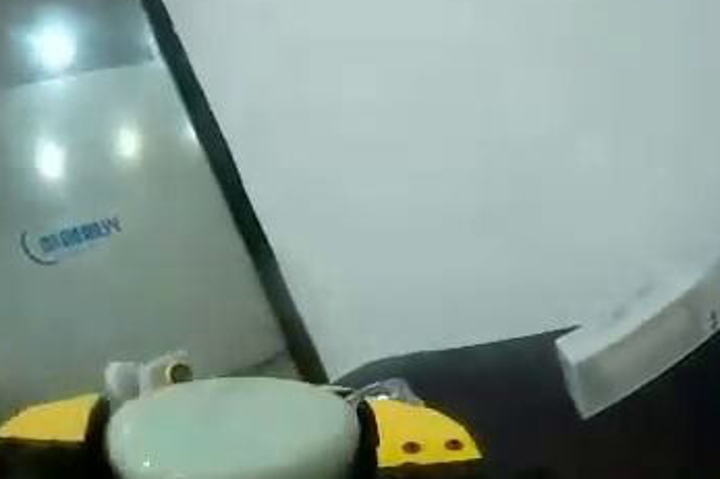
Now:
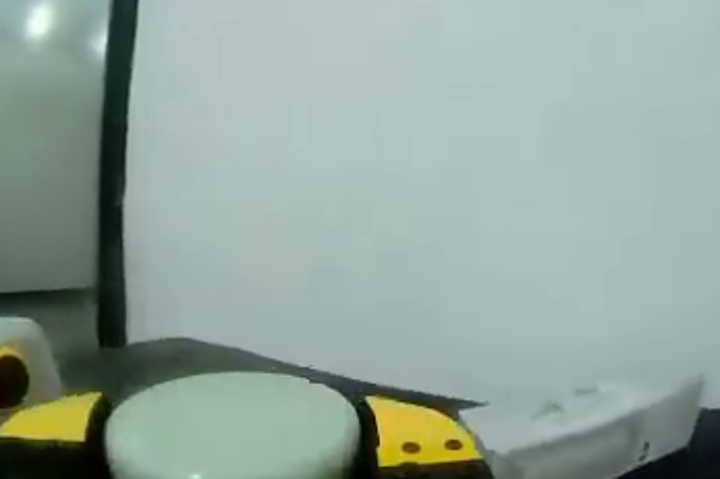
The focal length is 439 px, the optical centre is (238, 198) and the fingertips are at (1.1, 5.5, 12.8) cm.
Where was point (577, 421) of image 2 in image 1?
[635, 320]
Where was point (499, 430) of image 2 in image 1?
[579, 346]
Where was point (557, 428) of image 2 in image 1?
[619, 331]
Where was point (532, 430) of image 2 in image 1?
[601, 340]
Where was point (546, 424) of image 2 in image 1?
[613, 330]
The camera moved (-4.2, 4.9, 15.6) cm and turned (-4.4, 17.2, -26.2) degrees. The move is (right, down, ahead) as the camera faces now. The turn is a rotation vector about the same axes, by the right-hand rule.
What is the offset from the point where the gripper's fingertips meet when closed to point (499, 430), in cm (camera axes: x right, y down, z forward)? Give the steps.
In image 1: (579, 346)
Lens distortion: too large to triangulate
Estimated depth ≈ 23.2 cm
Right of the camera ≈ 17.9 cm
Down from the camera ≈ 16.0 cm
From the fingertips = (right, down, depth) - fingertips = (17.9, 16.0, 23.2) - (1.1, 5.5, 12.8) = (16.8, 10.5, 10.4) cm
Between the fingers? no
